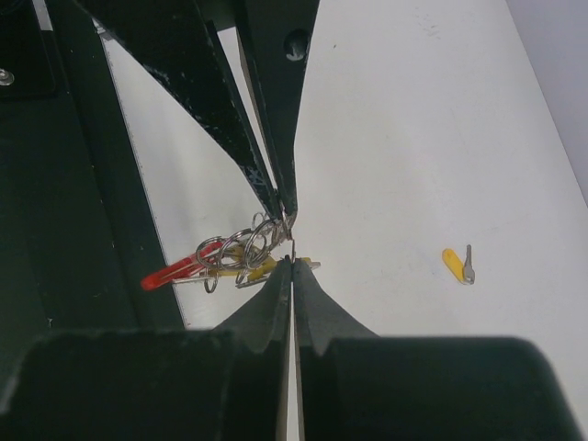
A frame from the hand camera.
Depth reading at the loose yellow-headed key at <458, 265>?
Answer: 18.4 inches.
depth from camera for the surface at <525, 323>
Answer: 19.7 inches.
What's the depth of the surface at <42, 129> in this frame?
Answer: 11.9 inches.
